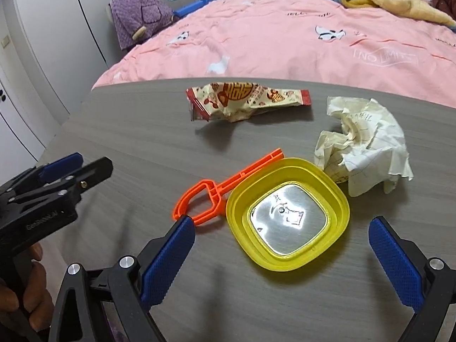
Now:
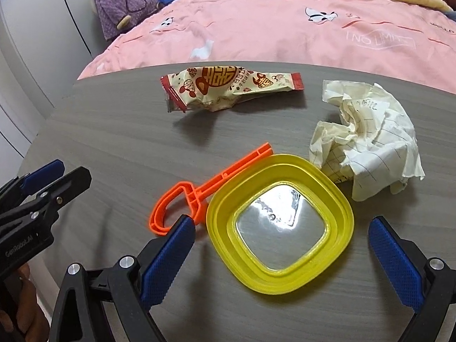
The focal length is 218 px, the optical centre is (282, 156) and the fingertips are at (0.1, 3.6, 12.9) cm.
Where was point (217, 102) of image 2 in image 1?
[235, 114]
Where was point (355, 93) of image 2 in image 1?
[354, 107]
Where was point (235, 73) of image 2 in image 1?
[252, 89]
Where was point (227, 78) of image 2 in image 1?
[245, 93]
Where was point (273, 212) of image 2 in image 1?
[282, 207]
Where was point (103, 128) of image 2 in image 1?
[125, 133]
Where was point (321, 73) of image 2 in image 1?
[328, 90]
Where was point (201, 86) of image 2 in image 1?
[222, 99]
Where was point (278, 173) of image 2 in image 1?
[288, 174]
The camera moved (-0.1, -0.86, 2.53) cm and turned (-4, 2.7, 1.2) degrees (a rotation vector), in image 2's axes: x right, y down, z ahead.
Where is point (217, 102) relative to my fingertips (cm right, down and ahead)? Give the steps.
Match in image 1: (235, 114)
Lens distortion: small
With the camera's turn undone = (235, 114) rotated by (4, -2.7, -1.2) degrees = (222, 99)
Parallax in x = 222 − 217 = 5 px, too small to triangulate
Estimated depth ≈ 17.9 cm
Right of the camera ≈ -5.6 cm
Down from the camera ≈ -4.7 cm
From the fingertips = (right, down, depth) − fingertips = (-5.6, -4.7, 17.9) − (0.1, 3.6, 12.9) = (-5.7, -8.3, 5.0) cm
Is that point where the fingertips would close? no
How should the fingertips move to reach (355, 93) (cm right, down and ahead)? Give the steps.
Match in image 1: (354, 107)
Lens distortion: too large to triangulate
Estimated depth ≈ 13.6 cm
Right of the camera ≈ 4.9 cm
Down from the camera ≈ -4.2 cm
From the fingertips = (right, down, depth) − fingertips = (4.9, -4.2, 13.6) − (0.1, 3.6, 12.9) = (4.8, -7.8, 0.7) cm
Is that point where the fingertips would close? no
